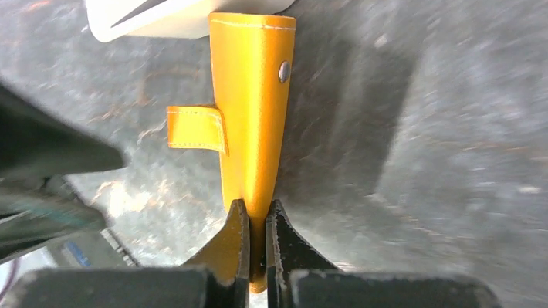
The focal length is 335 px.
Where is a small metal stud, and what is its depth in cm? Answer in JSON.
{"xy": [284, 72], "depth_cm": 10.3}
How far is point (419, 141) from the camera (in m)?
0.133
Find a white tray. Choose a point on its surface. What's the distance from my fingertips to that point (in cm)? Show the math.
Where the fingertips would meet: pixel (260, 206), depth ≈ 15.0 cm
White tray: pixel (194, 8), depth ≈ 13.3 cm
Ahead = object depth - fingertip depth = 13.3 - 15.0 = -1.7 cm
Right of the fingertips ≈ -2.6 cm
Down from the fingertips ≈ -8.1 cm
Total distance = √(ahead² + right² + down²) = √((-1.7)² + (-2.6)² + (-8.1)²) = 8.7 cm
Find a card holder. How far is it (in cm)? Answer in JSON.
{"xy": [251, 98], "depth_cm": 10.5}
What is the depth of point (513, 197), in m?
0.116
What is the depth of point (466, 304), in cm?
3.2
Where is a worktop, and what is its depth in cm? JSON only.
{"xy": [441, 137], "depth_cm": 12.9}
